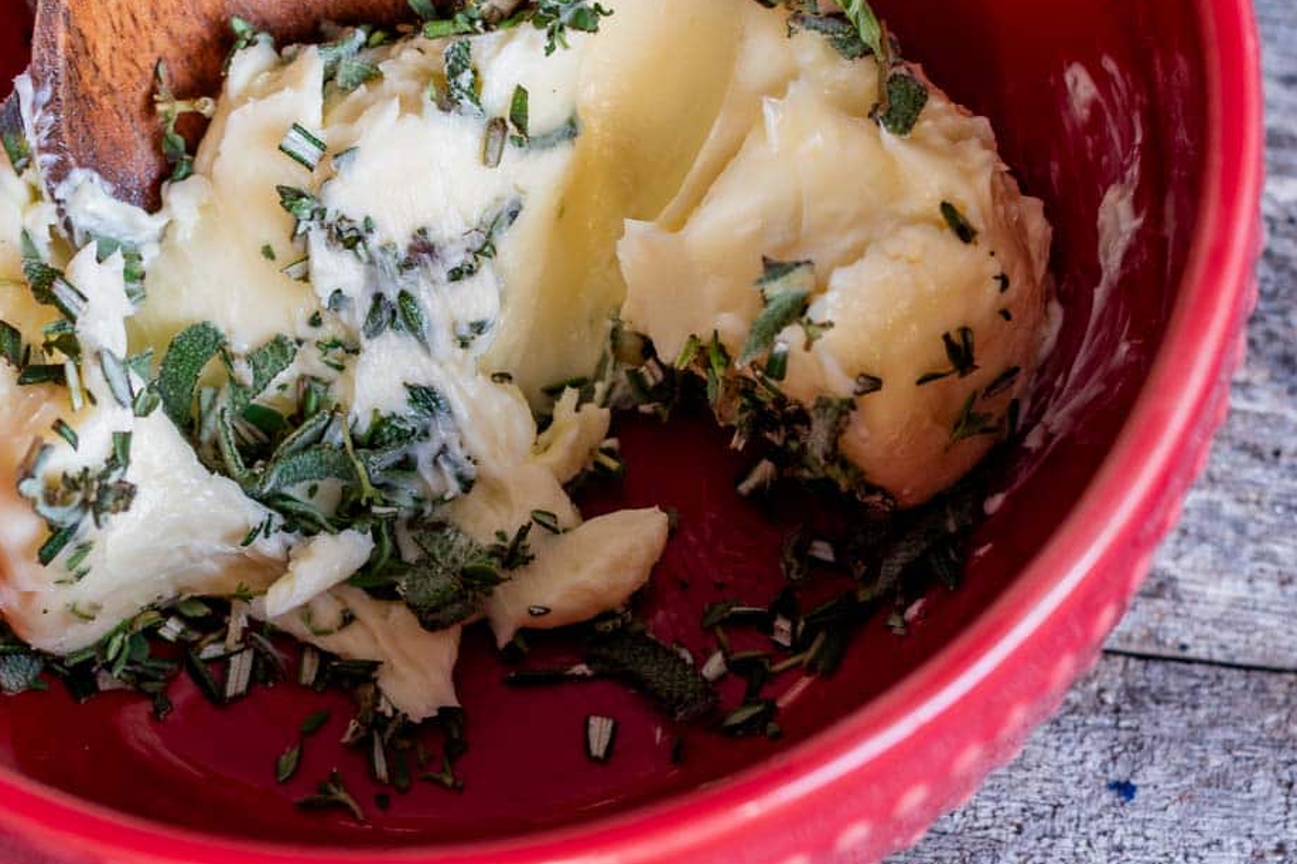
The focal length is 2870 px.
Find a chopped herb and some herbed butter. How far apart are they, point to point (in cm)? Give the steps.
Chopped herb: at (648, 669), depth: about 25.5 cm
Herbed butter: at (458, 306), depth: about 25.7 cm
Offset in the image plane: about 3.6 cm
Depth offset = 25.7 - 25.5 = 0.2 cm
Straight-line distance = sqrt(offset in the image plane^2 + depth offset^2) = sqrt(3.6^2 + 0.2^2) = 3.6 cm
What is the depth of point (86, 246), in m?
0.256
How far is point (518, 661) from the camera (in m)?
0.259
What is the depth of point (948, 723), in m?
0.212
